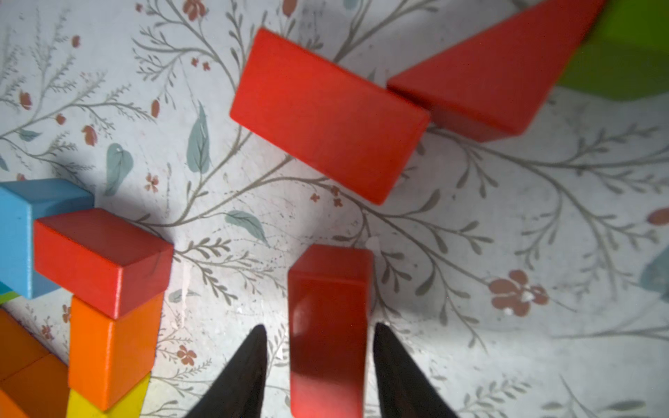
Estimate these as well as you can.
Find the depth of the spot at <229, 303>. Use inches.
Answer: 5.2
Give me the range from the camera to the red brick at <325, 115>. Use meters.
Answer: 0.074
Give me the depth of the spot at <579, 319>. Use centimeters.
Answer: 8.9
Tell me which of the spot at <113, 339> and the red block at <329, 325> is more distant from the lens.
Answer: spot at <113, 339>
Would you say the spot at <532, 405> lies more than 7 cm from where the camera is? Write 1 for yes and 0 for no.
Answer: 1
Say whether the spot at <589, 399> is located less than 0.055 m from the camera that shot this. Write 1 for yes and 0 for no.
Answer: 0
